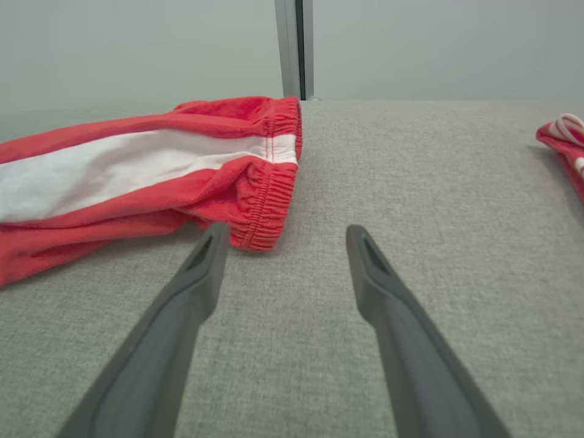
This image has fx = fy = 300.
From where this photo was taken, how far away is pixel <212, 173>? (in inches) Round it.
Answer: 6
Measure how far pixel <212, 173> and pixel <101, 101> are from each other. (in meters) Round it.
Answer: 0.73
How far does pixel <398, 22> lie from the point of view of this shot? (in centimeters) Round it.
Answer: 52
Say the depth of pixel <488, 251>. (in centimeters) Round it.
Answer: 16
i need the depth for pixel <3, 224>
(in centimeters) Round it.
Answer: 16
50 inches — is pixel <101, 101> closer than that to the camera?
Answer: yes
